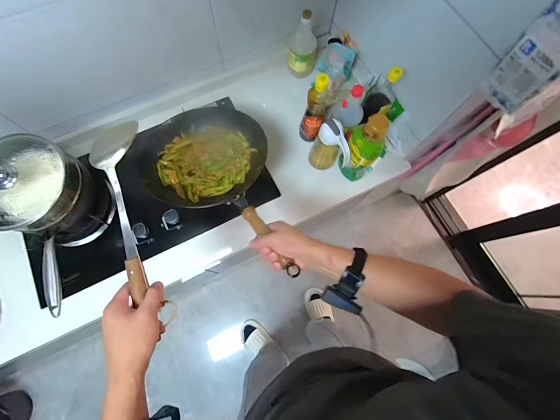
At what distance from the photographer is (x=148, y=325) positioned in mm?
393

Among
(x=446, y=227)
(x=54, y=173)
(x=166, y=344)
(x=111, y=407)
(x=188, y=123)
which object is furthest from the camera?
(x=446, y=227)

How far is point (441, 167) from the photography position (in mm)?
1058

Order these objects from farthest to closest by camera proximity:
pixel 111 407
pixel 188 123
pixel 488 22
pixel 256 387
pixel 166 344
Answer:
pixel 166 344
pixel 256 387
pixel 188 123
pixel 488 22
pixel 111 407

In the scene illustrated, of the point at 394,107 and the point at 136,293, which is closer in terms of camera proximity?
the point at 136,293

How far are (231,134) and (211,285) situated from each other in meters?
1.126

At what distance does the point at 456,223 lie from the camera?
1.869 meters

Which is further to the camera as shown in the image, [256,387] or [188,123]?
[256,387]

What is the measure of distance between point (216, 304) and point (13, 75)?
1354mm

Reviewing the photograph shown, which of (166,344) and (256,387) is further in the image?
(166,344)

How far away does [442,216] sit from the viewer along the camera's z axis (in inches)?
73.13

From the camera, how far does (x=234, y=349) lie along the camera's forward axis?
1592 mm

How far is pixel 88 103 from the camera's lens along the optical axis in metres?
0.866

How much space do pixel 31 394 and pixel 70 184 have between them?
1625mm

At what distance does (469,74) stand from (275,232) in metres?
0.553

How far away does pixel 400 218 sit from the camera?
5.821ft

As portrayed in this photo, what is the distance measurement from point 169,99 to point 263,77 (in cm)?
34.5

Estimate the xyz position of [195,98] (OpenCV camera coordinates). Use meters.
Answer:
(-0.301, -0.397, 0.965)

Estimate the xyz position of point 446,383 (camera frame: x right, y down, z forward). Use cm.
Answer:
(14.5, 15.2, 25.3)

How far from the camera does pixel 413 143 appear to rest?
2.903 feet

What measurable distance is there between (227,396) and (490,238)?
2047 millimetres

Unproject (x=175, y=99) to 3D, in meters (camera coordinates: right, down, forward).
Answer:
(-0.369, -0.389, 0.956)

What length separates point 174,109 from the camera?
0.972 meters
